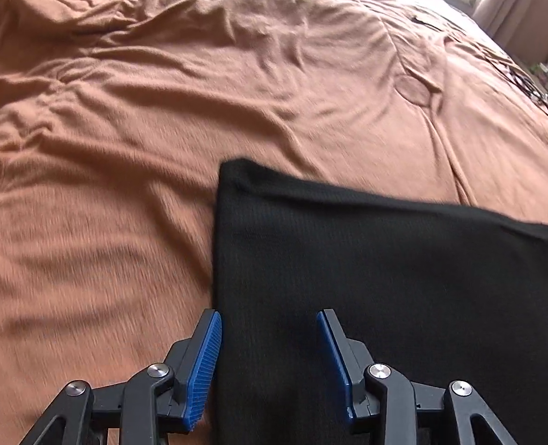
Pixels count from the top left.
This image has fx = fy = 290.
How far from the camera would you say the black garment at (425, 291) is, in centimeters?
The black garment at (425, 291) sits 13.8 cm from the camera.
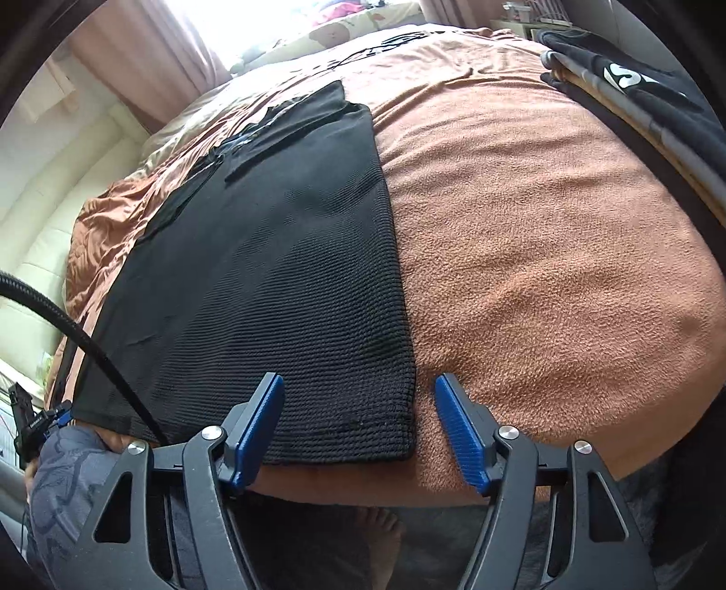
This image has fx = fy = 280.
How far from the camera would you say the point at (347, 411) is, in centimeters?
The point at (347, 411) sits 12.9 cm from the camera.
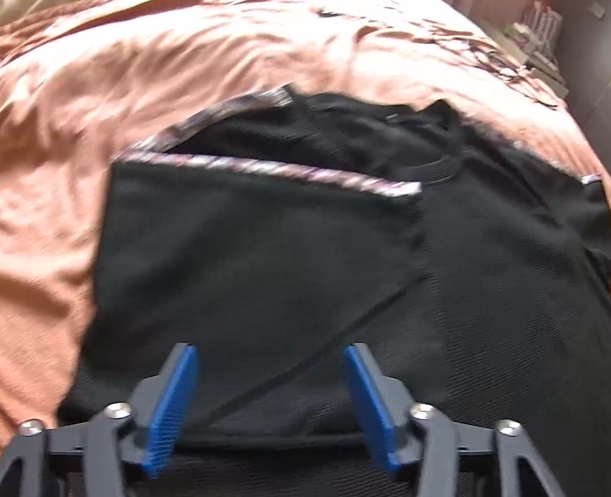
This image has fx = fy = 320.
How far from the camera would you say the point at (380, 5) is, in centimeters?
The point at (380, 5) sits 48.7 cm from the camera.
